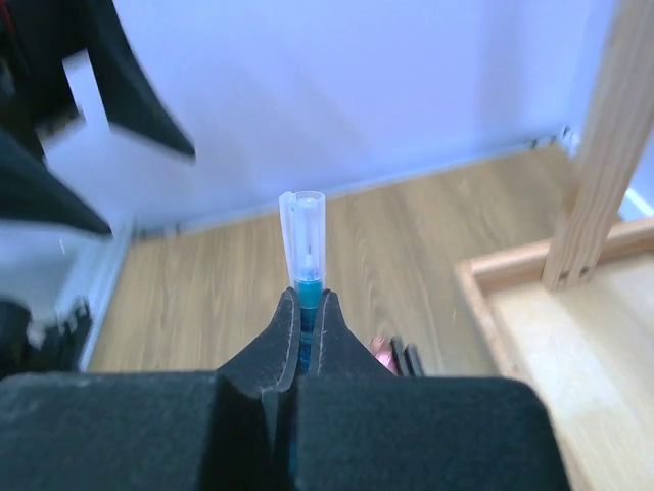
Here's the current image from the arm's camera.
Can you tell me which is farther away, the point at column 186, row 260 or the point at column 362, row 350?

The point at column 186, row 260

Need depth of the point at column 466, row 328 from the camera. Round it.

44 centimetres

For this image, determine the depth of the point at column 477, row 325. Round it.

39 centimetres

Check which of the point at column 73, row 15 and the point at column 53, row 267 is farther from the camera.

The point at column 53, row 267

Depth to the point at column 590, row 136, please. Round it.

30 centimetres

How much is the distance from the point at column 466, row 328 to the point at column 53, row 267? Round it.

67 centimetres

